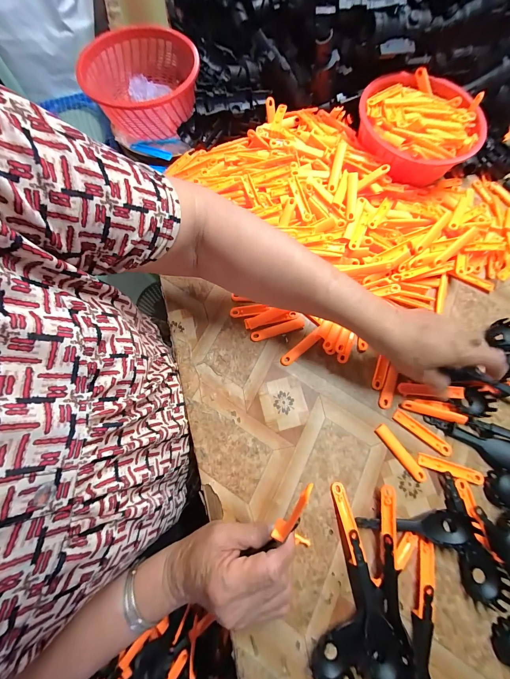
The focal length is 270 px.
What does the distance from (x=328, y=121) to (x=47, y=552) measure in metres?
0.612

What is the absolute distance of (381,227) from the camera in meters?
0.388

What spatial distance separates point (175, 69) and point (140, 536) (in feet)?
2.375

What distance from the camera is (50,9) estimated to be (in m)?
0.758

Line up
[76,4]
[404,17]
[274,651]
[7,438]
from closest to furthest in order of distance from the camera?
[7,438] → [274,651] → [404,17] → [76,4]

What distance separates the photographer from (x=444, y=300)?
0.395 metres

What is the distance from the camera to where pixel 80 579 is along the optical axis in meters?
0.194

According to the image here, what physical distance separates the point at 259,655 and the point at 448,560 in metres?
0.226

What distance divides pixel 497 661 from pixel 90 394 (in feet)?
1.557

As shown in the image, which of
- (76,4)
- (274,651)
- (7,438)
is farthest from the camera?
(76,4)

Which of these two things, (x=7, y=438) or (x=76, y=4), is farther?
(x=76, y=4)

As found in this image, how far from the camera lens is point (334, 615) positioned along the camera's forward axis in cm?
28.0

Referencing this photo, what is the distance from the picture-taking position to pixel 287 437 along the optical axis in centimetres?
33.2

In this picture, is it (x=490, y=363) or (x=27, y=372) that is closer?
(x=27, y=372)

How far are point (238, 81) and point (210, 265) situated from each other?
379mm

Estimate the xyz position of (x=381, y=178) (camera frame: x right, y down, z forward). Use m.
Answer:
(0.185, -0.236, 0.391)

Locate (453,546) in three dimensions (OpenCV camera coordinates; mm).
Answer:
(214, 224, 289)

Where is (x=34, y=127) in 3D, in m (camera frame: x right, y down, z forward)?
(-0.127, -0.122, 0.154)

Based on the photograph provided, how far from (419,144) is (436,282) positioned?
7.72 inches

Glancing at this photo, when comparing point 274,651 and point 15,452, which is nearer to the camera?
point 15,452

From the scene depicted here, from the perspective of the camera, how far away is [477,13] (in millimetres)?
385

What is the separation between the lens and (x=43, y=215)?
0.160 metres

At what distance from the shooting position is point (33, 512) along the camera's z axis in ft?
0.533
